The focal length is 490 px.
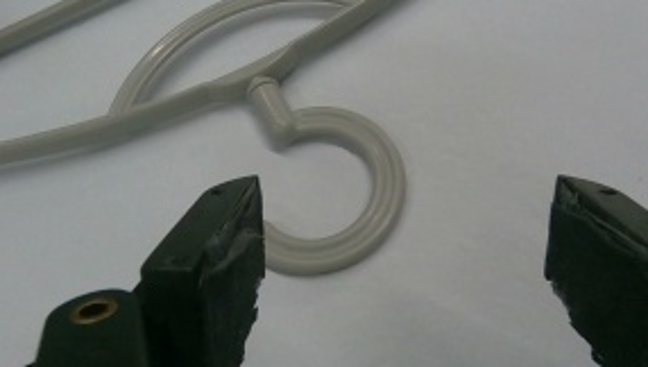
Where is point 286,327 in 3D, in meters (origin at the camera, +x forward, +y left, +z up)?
(0.165, 0.012, -0.048)

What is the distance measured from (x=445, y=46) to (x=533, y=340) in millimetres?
123

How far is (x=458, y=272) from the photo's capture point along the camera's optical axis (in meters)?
0.16

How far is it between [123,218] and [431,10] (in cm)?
15.6

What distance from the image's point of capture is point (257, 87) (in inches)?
8.05

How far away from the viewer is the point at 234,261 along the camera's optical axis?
0.08 meters

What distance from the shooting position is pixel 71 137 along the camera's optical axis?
211 millimetres

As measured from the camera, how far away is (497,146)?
18.1 centimetres

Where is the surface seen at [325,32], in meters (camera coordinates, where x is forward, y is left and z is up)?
(0.216, -0.001, 0.066)

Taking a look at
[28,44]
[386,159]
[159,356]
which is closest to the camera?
[159,356]

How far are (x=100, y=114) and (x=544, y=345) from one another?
200mm

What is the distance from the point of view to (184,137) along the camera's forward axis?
0.688 ft

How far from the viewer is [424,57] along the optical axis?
206 mm

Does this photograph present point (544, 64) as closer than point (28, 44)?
Yes

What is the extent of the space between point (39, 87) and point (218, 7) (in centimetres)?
9.1

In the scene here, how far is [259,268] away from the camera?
96 mm

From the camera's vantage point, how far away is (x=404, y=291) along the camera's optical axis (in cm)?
16.3

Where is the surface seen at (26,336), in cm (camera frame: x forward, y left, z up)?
(18.2, 10.5, -5.4)

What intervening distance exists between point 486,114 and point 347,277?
0.08 meters

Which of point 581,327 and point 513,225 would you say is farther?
point 513,225

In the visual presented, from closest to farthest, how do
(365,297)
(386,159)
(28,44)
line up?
1. (365,297)
2. (386,159)
3. (28,44)

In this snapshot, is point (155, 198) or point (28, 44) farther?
point (28, 44)

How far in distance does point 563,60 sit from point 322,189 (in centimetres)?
11.1
